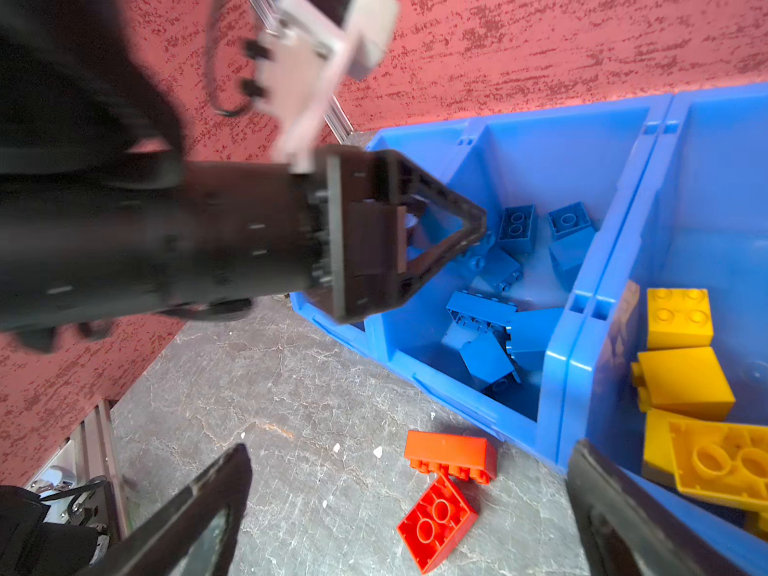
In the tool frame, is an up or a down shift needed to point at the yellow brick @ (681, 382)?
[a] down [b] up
[a] down
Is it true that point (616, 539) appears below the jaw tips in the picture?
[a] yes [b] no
[a] yes
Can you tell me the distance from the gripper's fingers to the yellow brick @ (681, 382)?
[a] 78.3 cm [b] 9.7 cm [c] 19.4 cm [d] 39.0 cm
[c] 19.4 cm
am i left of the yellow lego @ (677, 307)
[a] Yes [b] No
[a] Yes
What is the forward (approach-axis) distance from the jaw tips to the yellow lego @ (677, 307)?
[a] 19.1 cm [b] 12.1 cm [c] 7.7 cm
[b] 12.1 cm
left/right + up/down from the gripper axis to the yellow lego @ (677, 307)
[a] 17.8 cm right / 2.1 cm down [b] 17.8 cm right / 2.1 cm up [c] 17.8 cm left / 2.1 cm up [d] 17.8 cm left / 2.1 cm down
[a] 17.8 cm right / 2.1 cm down
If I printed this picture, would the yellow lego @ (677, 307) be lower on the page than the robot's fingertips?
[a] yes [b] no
[b] no
